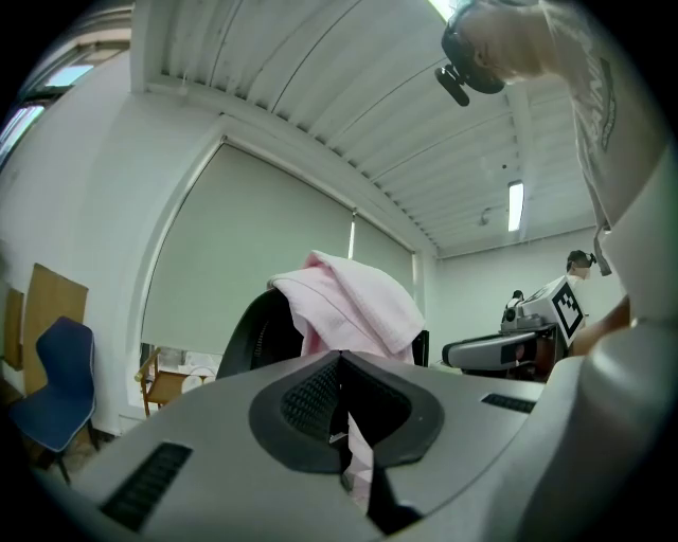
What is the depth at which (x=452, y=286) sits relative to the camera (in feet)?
10.212

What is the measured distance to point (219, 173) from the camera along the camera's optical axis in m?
1.072

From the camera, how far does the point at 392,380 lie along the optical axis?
6.4cm

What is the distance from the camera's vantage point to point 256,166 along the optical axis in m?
1.305

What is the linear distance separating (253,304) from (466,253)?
13.773 feet

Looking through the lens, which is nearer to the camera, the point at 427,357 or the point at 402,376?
the point at 402,376

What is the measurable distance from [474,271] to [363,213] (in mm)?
2789

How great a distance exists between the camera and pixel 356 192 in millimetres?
1891

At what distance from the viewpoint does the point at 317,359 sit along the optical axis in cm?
9.3

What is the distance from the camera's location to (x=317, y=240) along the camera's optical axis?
1673mm

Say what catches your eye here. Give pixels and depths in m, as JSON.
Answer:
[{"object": "roller blind", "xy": [244, 255], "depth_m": 1.183}]

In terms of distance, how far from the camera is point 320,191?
1.789m

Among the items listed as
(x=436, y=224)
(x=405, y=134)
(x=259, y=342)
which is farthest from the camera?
(x=436, y=224)

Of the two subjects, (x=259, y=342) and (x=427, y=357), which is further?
(x=427, y=357)

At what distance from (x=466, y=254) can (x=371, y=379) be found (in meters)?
4.198

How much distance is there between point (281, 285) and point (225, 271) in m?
1.207

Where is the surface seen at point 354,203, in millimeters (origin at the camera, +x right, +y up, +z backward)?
(201, 905, -2006)

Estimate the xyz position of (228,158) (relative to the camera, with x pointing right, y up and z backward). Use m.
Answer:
(-1.029, 1.063, -1.122)
